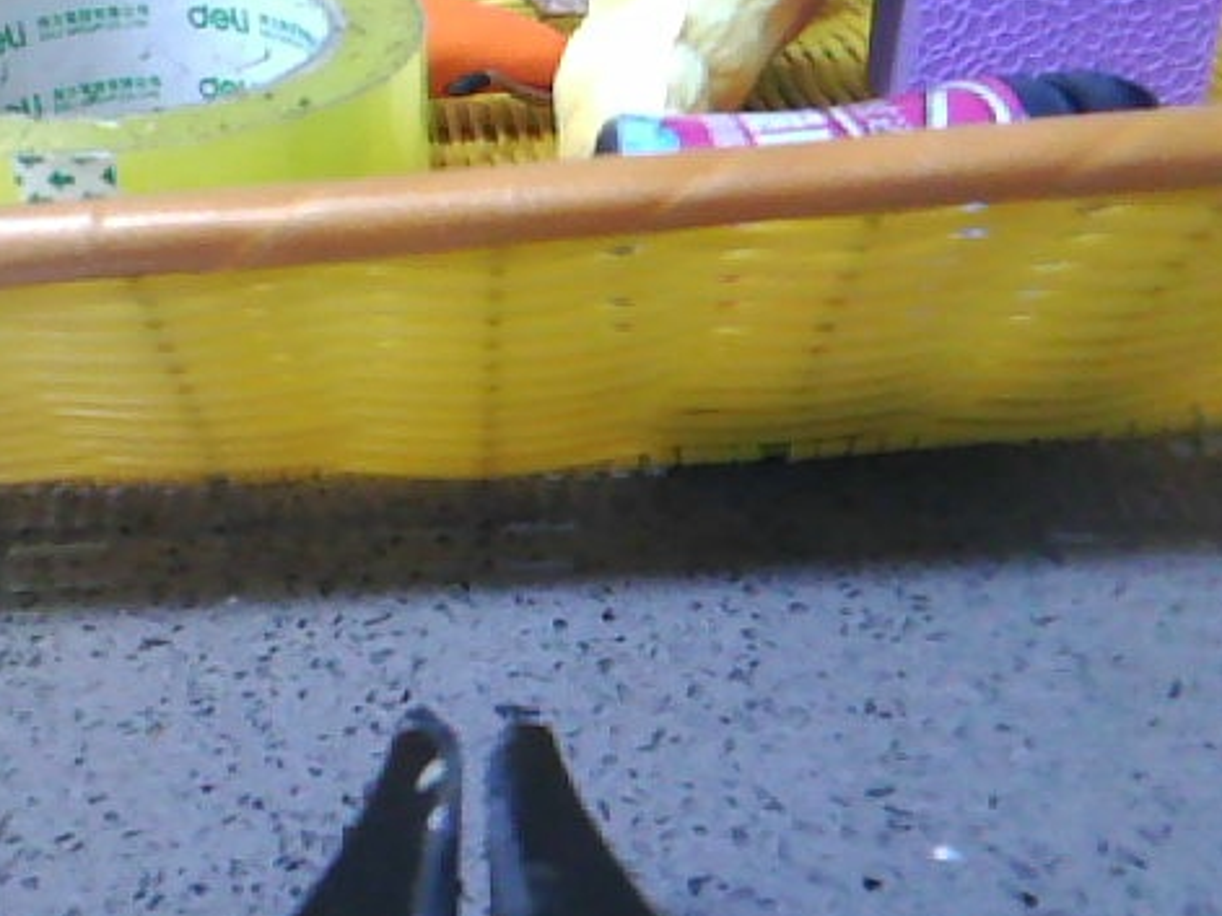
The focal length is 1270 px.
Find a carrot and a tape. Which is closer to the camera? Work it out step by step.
Carrot: at (491, 45), depth ≈ 30.3 cm
Tape: at (105, 79), depth ≈ 26.8 cm
Compare the depths: 26.8 < 30.3
Closer: tape
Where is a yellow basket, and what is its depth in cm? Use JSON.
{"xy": [450, 341], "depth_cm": 16.2}
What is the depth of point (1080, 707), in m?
0.172
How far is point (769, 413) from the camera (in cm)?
18.5
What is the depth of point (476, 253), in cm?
14.5
